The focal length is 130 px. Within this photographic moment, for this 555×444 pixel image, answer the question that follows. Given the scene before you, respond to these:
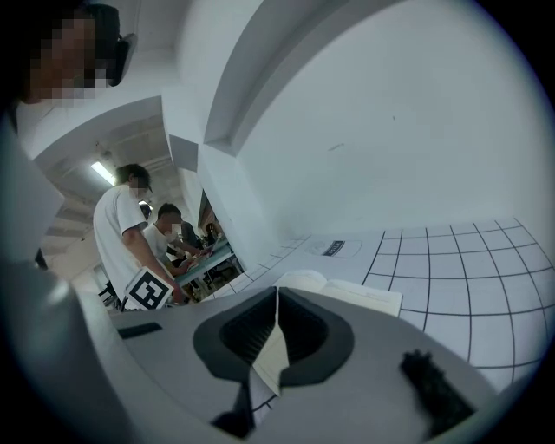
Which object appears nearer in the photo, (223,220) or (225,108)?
(225,108)

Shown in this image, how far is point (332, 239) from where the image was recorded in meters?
0.453

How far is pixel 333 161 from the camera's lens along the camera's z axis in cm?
37.5

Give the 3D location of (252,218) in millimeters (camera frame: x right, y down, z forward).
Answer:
(-166, -14, 803)

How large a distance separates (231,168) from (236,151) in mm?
117

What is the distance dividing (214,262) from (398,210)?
4.139 feet

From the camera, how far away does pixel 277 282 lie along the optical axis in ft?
1.152

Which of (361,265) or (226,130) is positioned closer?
(361,265)

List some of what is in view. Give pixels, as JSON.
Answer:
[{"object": "thin cream page", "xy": [273, 356]}]

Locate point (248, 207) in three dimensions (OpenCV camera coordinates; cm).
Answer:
(-19.2, -7.9, 79.6)

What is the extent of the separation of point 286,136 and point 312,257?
1.478 feet

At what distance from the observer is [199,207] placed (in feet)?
6.881

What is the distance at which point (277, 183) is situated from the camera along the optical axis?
1.989 feet

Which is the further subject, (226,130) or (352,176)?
(226,130)

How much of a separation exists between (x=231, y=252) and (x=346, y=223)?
3.257ft

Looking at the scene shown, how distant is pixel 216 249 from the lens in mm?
1276

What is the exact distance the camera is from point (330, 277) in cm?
28.4

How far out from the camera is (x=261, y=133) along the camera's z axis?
532 millimetres
